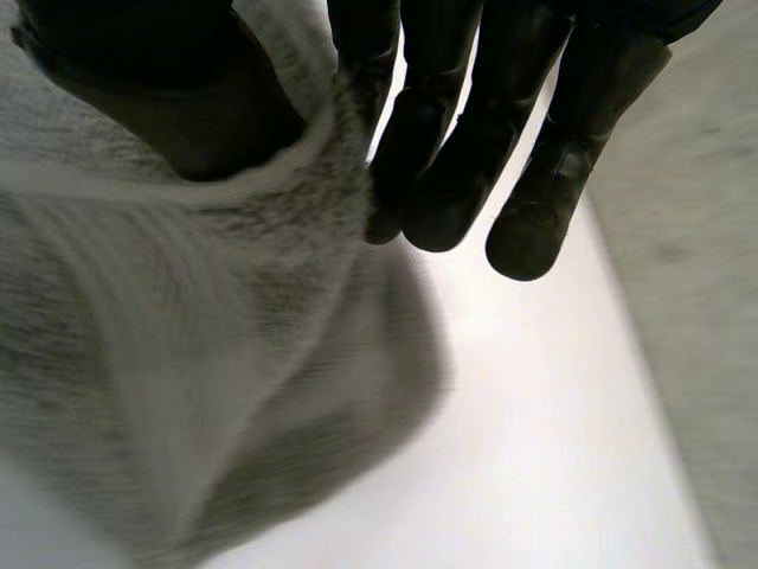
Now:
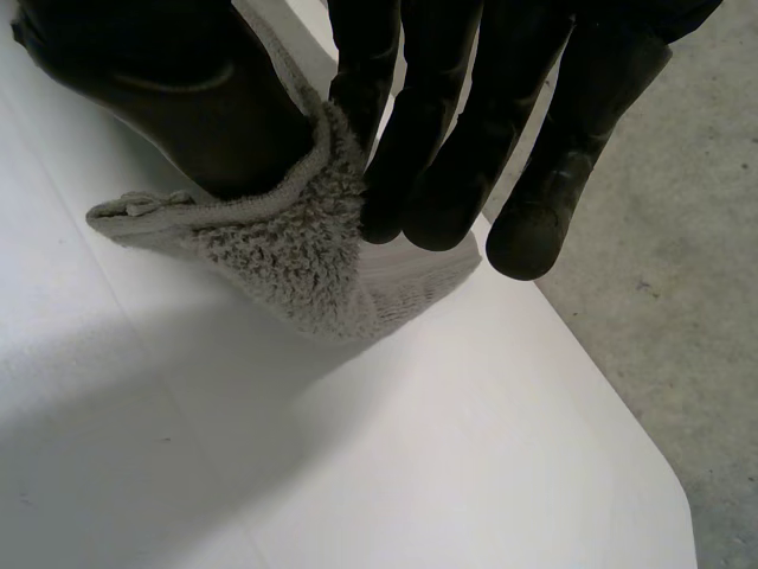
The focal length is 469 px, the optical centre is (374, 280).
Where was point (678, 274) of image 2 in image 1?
out of view
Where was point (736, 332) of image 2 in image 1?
out of view
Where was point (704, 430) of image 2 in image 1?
out of view
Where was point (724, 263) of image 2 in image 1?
out of view
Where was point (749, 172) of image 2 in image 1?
out of view
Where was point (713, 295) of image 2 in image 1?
out of view
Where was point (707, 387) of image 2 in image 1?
out of view
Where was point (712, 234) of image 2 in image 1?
out of view
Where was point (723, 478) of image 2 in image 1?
out of view
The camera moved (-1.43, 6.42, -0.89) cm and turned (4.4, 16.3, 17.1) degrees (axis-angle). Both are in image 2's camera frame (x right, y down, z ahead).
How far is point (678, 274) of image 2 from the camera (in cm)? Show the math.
Match in image 1: out of view, so can't triangulate
Depth by eye ≈ 55.2 cm
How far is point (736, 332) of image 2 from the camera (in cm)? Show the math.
Match in image 1: out of view, so can't triangulate
Depth by eye ≈ 53.3 cm
